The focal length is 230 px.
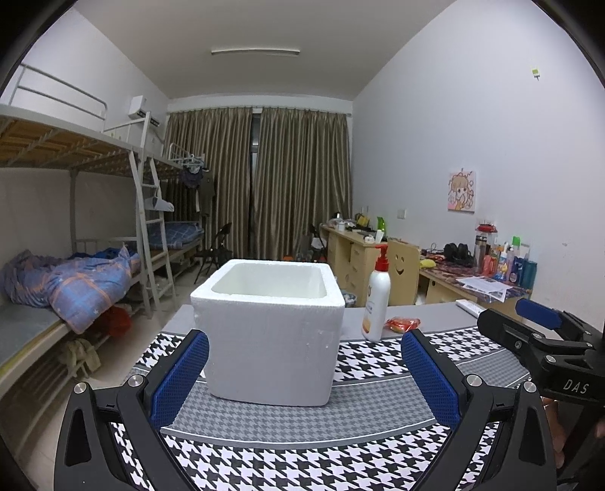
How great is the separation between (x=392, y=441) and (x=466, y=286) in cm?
87.7

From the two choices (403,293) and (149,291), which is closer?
(403,293)

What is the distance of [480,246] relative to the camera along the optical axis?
1.09 m

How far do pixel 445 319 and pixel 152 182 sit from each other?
418.4 cm

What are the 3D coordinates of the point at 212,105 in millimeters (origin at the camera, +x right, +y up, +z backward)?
(-1636, 2800, -3221)

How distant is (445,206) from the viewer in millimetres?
1611

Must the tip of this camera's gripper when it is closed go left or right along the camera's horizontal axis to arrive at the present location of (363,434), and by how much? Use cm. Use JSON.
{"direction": "right", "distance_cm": 7.5}

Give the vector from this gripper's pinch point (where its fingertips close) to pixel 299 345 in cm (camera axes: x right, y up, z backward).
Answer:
(-0.5, -5.8, -12.0)

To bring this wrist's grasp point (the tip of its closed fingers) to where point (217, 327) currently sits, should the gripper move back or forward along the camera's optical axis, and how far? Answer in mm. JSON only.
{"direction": "forward", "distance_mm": 115}

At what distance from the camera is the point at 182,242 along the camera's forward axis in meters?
2.86

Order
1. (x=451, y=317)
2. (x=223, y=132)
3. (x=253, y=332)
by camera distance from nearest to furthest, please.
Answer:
1. (x=253, y=332)
2. (x=451, y=317)
3. (x=223, y=132)

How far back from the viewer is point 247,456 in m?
0.19

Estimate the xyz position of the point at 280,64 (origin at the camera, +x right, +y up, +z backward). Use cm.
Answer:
(-35.9, 290.6, -246.8)

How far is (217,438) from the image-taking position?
0.21 metres

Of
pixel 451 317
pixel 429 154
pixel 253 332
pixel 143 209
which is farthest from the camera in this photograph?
pixel 429 154

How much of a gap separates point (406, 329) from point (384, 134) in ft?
9.50

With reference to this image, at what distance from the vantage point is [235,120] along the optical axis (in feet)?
10.97

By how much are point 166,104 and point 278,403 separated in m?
4.84

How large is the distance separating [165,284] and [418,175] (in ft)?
8.89

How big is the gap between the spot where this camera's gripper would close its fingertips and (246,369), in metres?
0.18

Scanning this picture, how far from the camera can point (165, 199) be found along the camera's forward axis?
11.325ft

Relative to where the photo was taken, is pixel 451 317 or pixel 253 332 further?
pixel 451 317

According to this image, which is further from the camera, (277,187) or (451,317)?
(277,187)

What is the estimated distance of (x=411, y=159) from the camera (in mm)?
2053

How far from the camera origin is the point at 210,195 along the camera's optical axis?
3454 millimetres

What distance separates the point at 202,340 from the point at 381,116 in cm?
336.6

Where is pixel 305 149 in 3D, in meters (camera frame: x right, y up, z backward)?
(0.020, 1.926, -3.635)
